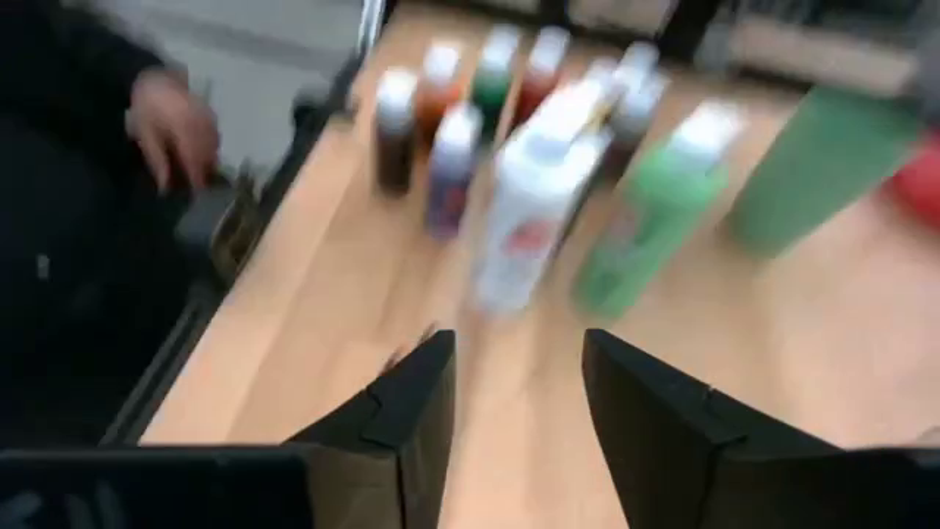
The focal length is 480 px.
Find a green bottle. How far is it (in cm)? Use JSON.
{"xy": [670, 190], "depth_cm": 26.5}
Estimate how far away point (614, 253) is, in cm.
32.2
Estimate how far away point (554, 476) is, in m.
0.29
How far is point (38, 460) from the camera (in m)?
0.04
